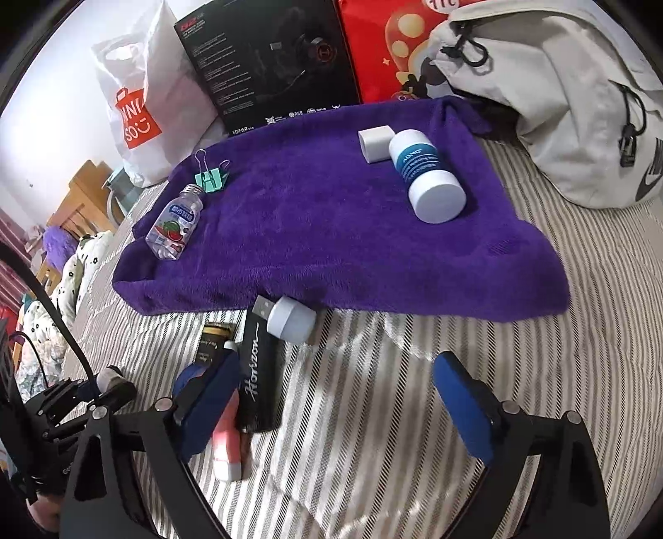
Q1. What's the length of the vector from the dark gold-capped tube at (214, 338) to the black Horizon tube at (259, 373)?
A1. The distance is about 4.7 centimeters.

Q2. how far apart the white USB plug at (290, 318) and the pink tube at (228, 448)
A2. About 8.6 centimeters, straight-line.

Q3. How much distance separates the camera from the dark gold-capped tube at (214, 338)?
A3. It's about 15.5 centimeters away.

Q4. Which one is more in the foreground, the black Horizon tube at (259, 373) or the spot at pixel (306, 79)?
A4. The nearer one is the black Horizon tube at (259, 373).

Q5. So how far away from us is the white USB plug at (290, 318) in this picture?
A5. I'd say 13.1 centimeters.

